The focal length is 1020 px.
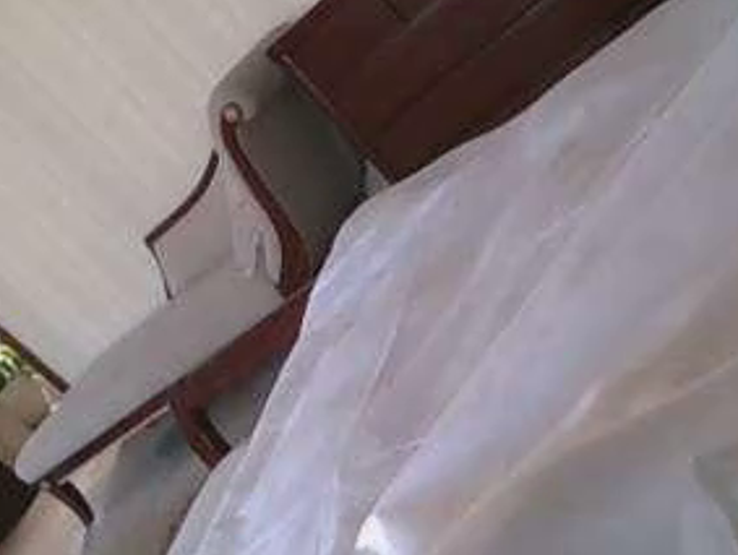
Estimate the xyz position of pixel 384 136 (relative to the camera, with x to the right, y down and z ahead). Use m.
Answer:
(0.055, -0.422, 3.152)

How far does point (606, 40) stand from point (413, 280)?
72.45 inches

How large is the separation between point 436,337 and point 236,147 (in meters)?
2.06

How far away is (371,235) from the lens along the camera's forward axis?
1.53 metres

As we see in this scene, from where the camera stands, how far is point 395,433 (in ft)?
3.00

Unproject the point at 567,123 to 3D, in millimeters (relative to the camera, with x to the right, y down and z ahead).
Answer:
(245, -188, 1256)

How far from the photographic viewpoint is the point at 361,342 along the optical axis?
3.893 feet

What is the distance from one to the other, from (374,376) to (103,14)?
9.583 feet

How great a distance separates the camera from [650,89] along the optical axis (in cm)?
115.5

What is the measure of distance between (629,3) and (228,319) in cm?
153.7

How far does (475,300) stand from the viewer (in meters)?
1.02

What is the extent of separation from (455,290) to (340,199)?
7.527 ft

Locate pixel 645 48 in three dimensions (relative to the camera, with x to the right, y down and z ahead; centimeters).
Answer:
(35.0, -28.9, 128.6)

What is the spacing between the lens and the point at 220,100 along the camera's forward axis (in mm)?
2960

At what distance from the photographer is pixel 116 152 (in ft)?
12.88

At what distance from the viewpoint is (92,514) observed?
4010mm

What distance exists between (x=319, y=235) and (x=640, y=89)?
2087 mm

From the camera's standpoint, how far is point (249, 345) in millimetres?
1891
